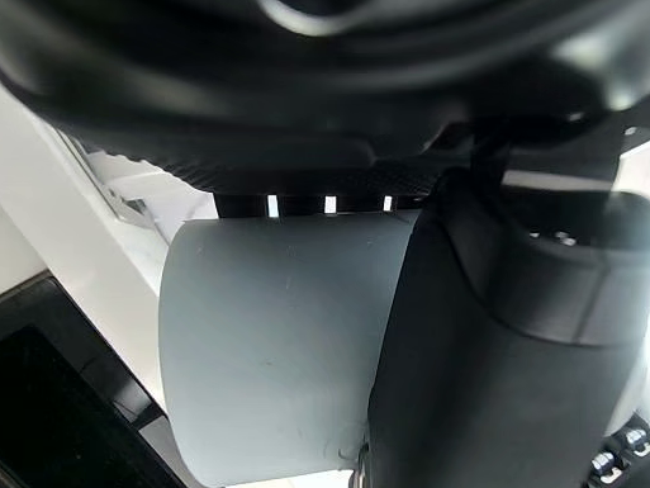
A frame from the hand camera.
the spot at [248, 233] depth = 96 mm
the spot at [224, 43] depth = 46 mm
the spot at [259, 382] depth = 80 mm
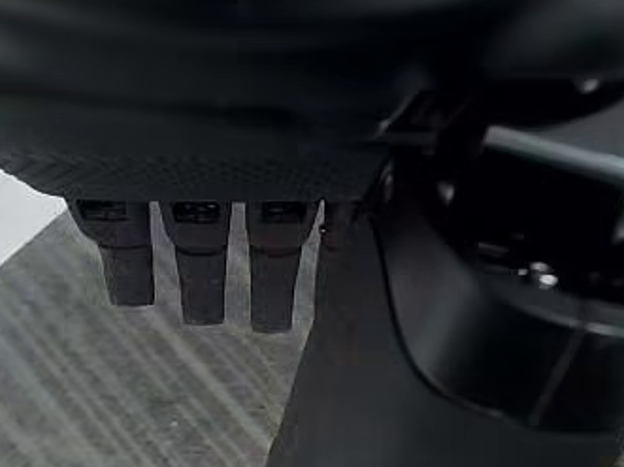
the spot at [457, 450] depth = 62 mm
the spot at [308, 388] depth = 81 mm
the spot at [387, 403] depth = 64 mm
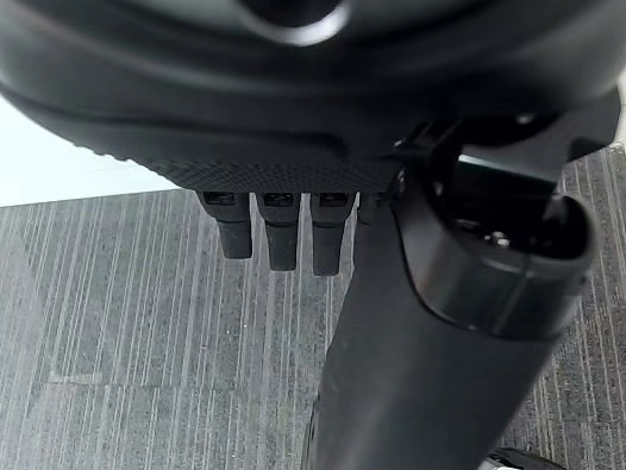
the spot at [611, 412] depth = 457 mm
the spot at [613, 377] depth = 467 mm
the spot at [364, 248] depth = 73 mm
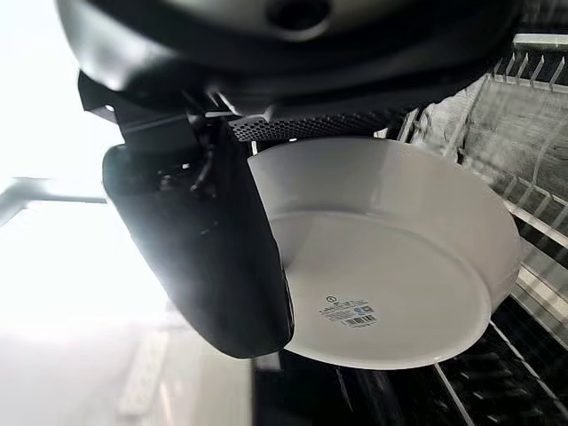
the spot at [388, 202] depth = 89 mm
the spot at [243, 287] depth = 68 mm
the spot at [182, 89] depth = 47 mm
